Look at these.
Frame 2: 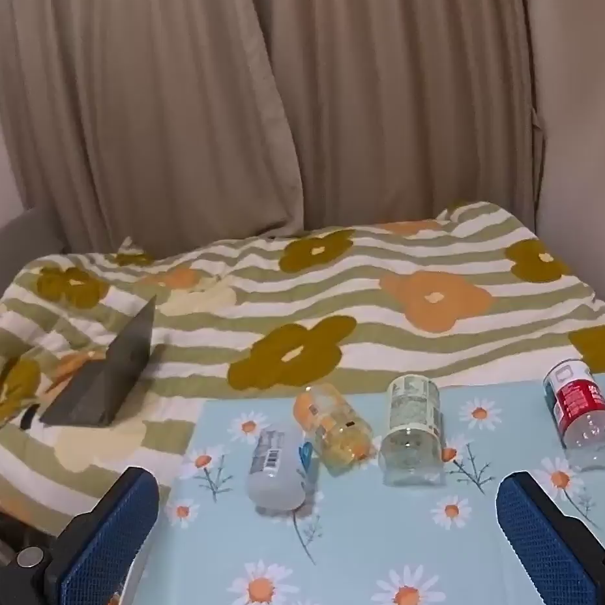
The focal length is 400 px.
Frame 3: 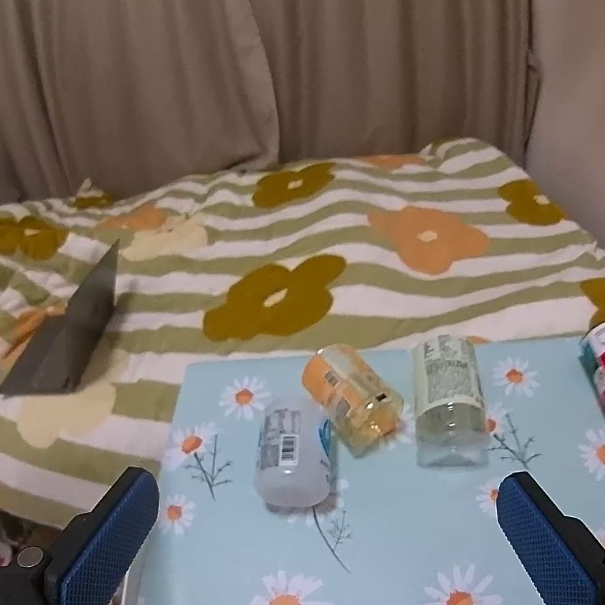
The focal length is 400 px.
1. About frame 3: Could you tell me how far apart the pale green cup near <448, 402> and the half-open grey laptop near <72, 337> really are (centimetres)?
About 65.6 centimetres.
